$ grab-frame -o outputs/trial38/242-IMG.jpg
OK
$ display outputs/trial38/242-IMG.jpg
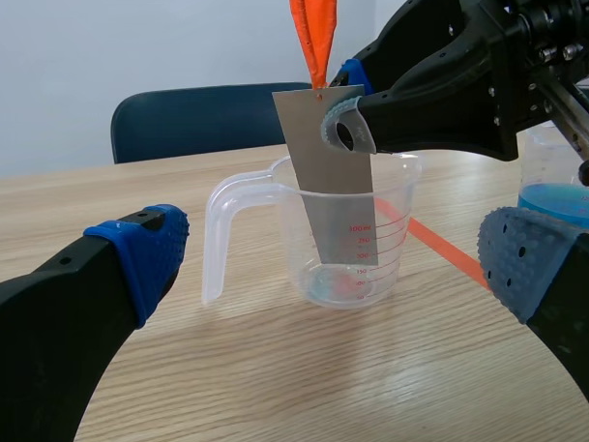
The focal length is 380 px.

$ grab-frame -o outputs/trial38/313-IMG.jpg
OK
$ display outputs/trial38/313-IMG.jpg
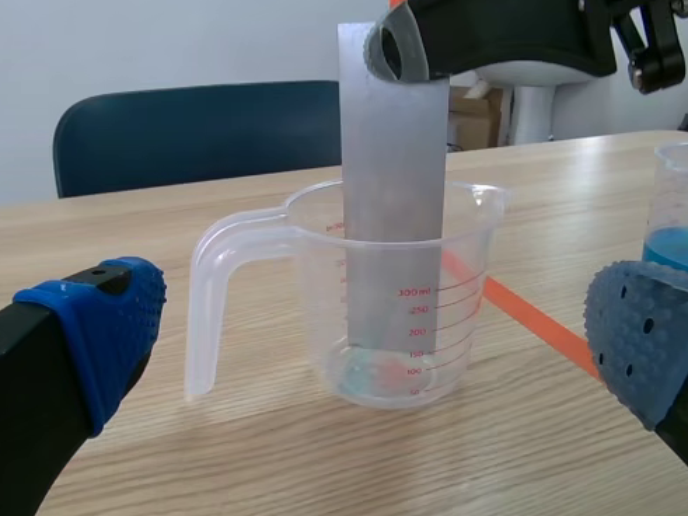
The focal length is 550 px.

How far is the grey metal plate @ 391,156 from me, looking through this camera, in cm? 21.8 cm
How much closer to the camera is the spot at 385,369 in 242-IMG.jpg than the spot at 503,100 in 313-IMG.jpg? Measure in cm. 233.7 cm
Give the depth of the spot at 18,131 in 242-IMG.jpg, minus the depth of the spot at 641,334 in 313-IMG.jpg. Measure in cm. 96.0 cm
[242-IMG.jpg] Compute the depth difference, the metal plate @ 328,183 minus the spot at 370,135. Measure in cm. 4.1 cm
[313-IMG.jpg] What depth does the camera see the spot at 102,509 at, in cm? 19.4 cm
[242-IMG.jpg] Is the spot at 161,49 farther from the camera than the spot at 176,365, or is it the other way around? the spot at 161,49
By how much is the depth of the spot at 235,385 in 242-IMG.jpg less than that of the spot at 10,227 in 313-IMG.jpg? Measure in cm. 27.5 cm
